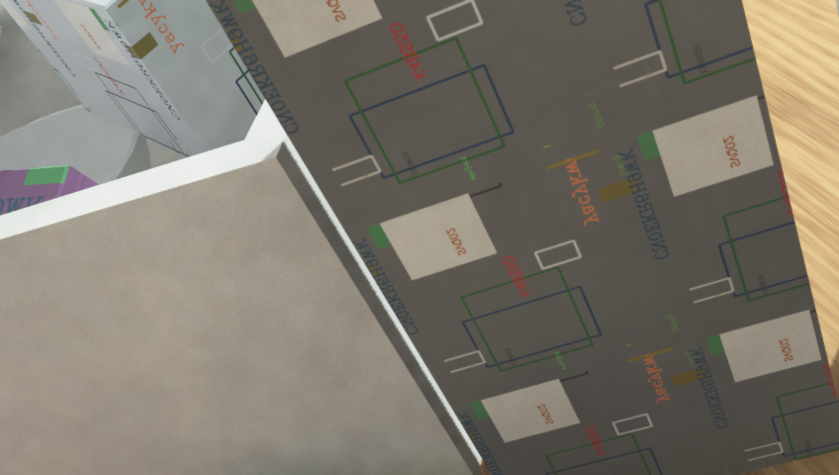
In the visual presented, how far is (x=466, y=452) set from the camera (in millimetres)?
264

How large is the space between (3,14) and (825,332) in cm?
46.9

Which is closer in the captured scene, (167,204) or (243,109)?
(167,204)

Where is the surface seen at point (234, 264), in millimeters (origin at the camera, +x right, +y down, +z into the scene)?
(-44, 7, 224)

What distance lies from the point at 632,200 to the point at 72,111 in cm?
36.8

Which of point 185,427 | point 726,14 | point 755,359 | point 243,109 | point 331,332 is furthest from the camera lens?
point 243,109

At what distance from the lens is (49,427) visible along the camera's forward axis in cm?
28.0

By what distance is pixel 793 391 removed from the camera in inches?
8.49

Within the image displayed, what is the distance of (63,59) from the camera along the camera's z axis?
0.399m

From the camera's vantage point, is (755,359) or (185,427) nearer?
(755,359)

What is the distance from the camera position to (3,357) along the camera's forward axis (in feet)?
0.857

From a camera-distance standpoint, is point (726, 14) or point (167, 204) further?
point (167, 204)

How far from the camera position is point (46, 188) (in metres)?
0.290

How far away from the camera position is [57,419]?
277mm

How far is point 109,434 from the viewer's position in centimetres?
27.8

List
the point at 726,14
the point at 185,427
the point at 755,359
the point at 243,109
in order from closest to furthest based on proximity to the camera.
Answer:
the point at 726,14 < the point at 755,359 < the point at 185,427 < the point at 243,109

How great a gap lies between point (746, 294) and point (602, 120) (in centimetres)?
5.5

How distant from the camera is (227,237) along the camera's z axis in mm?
219

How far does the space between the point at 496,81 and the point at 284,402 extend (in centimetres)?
12.5

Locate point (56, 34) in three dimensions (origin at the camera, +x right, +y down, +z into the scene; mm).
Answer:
(-146, -82, 376)

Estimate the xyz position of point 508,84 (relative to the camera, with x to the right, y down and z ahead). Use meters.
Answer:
(0.016, -0.028, 0.169)

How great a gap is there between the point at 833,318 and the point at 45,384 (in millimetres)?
224

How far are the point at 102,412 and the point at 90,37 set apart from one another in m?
0.149
